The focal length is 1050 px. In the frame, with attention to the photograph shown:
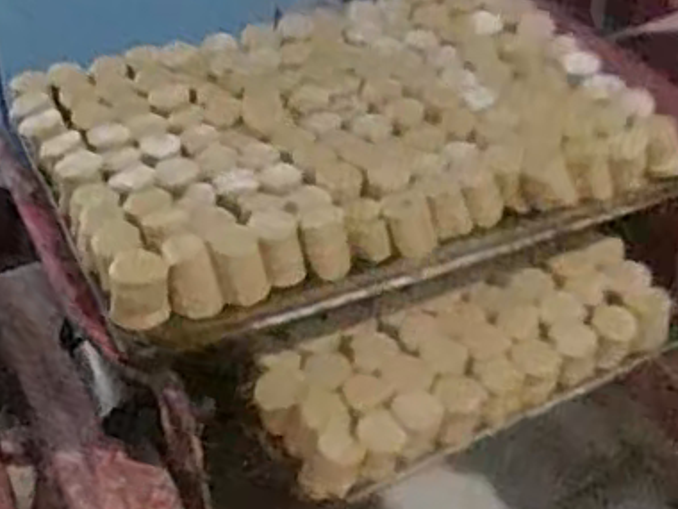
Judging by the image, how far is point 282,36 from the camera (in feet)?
2.94

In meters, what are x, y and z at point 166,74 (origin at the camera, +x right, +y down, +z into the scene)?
(-0.138, -0.145, 0.849)

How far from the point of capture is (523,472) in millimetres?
1150

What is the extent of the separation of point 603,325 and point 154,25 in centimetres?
58.8

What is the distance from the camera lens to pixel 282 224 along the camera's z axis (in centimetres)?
69.9

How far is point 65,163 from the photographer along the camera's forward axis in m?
0.76

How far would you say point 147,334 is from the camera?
659 millimetres

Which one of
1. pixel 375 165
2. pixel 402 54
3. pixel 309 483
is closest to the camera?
pixel 309 483

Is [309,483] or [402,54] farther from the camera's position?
[402,54]

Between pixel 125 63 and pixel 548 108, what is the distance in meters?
0.34

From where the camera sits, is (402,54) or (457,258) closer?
(457,258)

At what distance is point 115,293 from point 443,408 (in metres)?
0.22

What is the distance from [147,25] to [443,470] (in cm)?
56.2

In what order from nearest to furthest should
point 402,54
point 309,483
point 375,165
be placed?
point 309,483 → point 375,165 → point 402,54

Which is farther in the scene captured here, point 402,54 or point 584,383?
point 402,54

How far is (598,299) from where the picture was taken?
0.76m

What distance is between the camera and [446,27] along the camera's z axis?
2.969ft

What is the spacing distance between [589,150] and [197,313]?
30.8 cm

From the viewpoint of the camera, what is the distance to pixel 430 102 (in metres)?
0.82

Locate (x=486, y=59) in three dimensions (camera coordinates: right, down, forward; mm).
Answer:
(123, -163, 873)

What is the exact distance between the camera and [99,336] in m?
0.68

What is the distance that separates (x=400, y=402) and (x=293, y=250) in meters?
0.12

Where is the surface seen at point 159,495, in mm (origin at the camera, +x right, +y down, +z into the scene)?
(-116, 157, 686)
